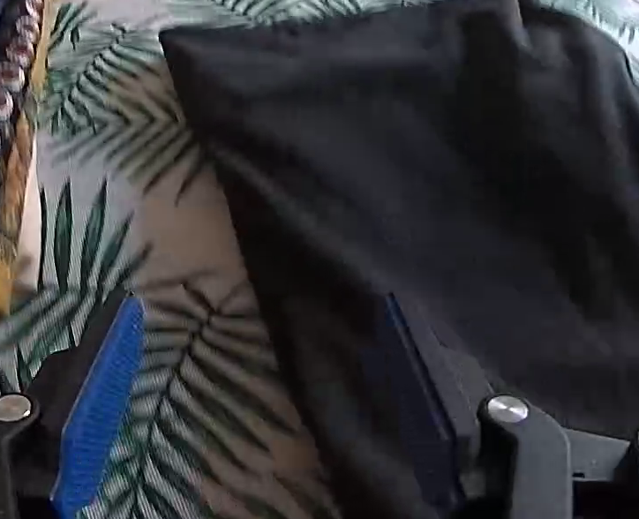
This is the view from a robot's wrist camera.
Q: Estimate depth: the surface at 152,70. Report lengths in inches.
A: 10.5
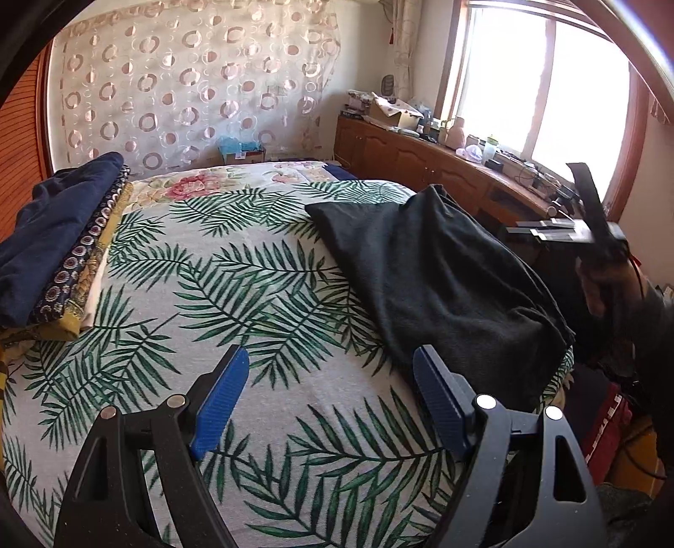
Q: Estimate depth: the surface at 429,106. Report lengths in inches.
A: 60.5
